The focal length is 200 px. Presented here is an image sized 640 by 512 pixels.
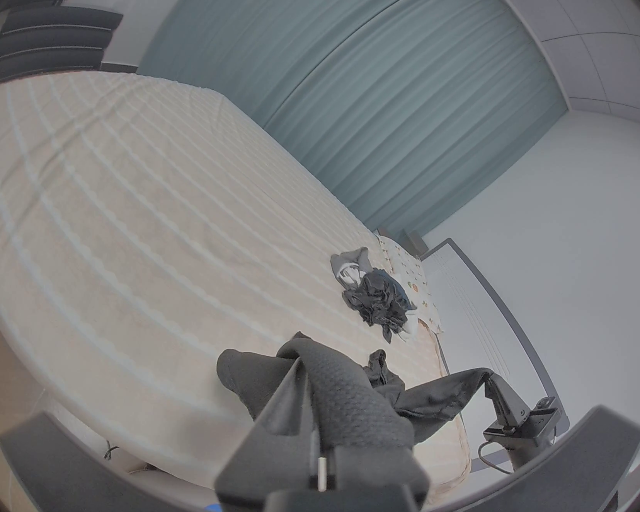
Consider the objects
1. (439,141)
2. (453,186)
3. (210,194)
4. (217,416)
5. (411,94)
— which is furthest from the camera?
(453,186)

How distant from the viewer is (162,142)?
1.332 feet

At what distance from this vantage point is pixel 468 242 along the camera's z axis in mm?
1315

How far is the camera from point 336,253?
2.547 feet

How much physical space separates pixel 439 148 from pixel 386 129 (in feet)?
1.557

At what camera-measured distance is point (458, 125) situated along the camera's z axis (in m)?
1.250

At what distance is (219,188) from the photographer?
0.489 meters

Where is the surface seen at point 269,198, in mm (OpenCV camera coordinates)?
(-172, -199, 663)

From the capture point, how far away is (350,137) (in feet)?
4.695

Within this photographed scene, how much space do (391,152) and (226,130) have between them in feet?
4.099

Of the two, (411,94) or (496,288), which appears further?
(411,94)

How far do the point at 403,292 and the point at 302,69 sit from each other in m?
1.676

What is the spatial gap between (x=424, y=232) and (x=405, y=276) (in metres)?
0.983

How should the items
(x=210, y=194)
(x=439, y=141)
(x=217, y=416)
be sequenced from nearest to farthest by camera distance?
(x=217, y=416) → (x=210, y=194) → (x=439, y=141)

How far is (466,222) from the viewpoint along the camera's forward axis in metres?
1.449

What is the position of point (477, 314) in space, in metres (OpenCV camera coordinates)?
(0.878, 0.328, 0.920)

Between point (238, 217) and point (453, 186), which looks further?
point (453, 186)

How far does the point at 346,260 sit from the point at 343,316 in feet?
0.654

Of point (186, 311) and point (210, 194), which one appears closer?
point (186, 311)

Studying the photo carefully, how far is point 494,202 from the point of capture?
129.1 cm

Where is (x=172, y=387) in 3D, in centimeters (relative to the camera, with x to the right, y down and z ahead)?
(-18.3, 16.4, 18.6)

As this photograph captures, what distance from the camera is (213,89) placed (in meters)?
1.263

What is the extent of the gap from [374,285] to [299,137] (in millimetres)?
1385
